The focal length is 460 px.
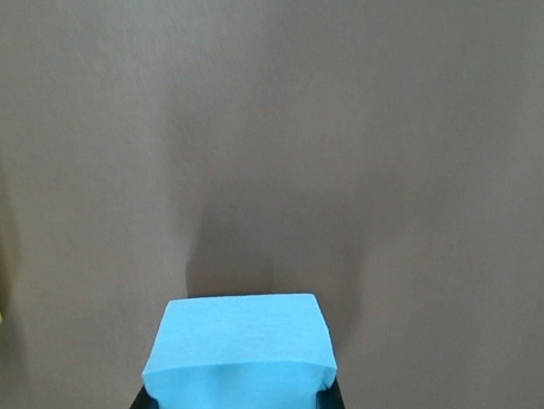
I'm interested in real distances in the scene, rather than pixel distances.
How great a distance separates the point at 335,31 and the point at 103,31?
3.59 inches

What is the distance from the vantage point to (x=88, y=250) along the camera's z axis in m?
0.198

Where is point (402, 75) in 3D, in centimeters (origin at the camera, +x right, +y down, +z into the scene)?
(5.3, -5.2, 18.8)

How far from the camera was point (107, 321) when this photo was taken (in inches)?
8.04

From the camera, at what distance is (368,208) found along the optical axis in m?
0.198

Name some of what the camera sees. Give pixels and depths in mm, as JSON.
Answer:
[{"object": "blue block", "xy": [239, 395], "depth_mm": 129}]

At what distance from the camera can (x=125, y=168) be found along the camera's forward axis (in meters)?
0.192

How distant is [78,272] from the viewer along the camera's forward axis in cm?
20.0

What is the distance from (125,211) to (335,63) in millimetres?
106

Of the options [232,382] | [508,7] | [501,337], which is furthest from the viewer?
[501,337]

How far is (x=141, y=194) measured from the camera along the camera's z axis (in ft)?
0.638

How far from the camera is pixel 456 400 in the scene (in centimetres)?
21.7

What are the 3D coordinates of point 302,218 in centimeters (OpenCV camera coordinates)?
(1.3, 0.6, 19.8)

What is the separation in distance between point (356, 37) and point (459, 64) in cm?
4.3

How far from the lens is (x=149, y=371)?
12.7 centimetres

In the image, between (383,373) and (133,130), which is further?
(383,373)

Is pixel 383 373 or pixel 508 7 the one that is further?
pixel 383 373

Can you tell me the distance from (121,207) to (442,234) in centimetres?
13.9
